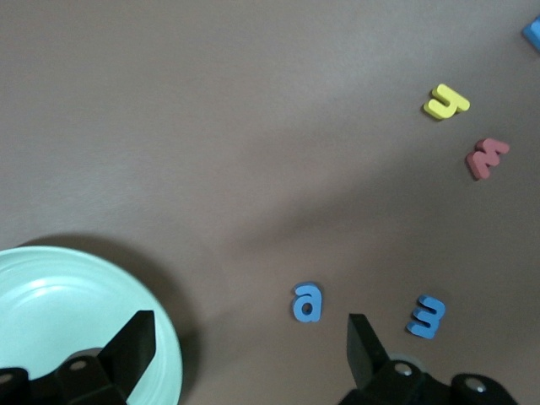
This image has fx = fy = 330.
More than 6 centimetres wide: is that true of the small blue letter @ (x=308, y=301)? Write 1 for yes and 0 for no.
0
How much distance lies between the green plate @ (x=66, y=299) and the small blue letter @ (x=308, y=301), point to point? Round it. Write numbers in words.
twenty centimetres
